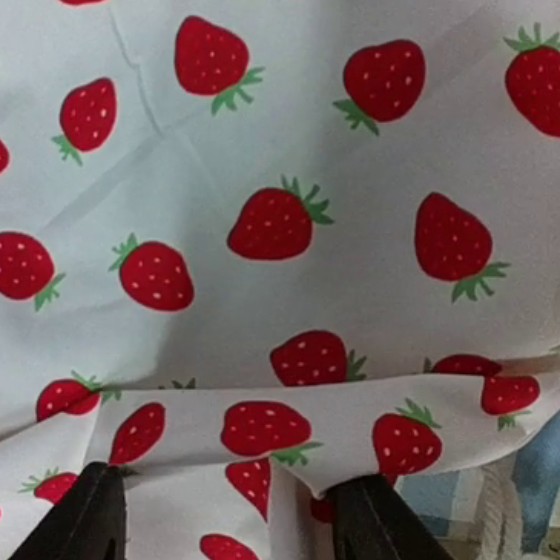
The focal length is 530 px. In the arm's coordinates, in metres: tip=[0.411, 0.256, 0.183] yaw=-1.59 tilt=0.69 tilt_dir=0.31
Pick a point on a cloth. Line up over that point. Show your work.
Cloth: at (171, 144)
Where the gripper would land: (229, 487)
Error right in the image ≈ -0.011 m
Error up in the image ≈ 0.070 m
Image right, in the arm's axes = (cos(yaw), sin(yaw)) = (cos(-1.59), sin(-1.59)) = (-0.019, -1.000)
Image up, in the arm's axes = (-sin(yaw), cos(yaw)) = (1.000, -0.019)
Move = error right · image right + error up · image up = -0.011 · (-0.019, -1.000) + 0.070 · (1.000, -0.019) = (0.070, 0.010) m
Target = tip + move = (0.411, 0.256) + (0.070, 0.010) = (0.481, 0.266) m
Length of the move = √(0.070² + 0.010²) = 0.071 m
Already lined up (within 0.02 m)? 0.071 ≥ 0.02, so no
